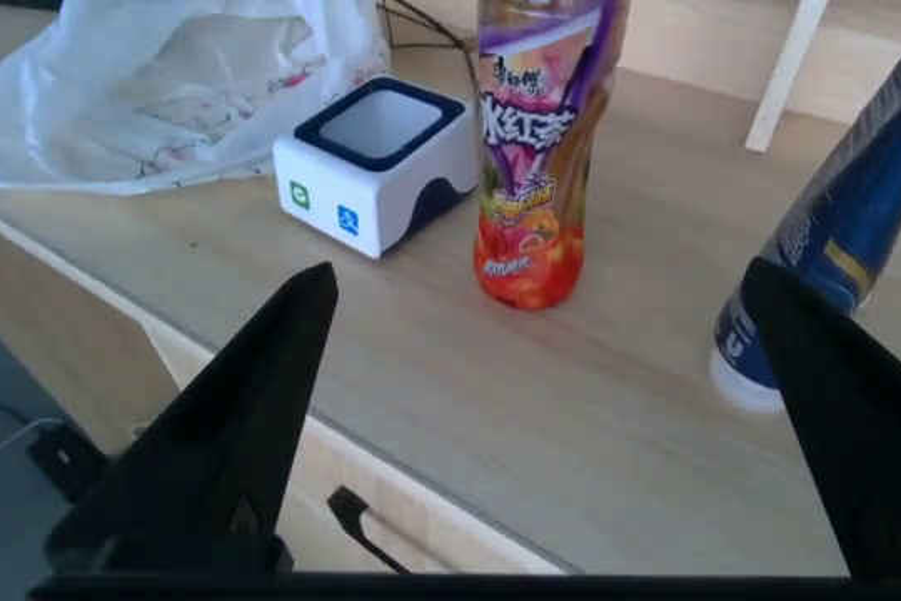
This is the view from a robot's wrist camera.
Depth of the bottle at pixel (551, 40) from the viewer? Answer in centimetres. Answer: ~21.3 centimetres
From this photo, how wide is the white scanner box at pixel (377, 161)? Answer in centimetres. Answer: ~13.7 centimetres
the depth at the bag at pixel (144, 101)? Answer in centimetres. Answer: ~50.3 centimetres
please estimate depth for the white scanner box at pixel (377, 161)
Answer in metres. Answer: ~0.333 metres
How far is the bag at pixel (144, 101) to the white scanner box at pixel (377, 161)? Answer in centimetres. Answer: ~32.5 centimetres
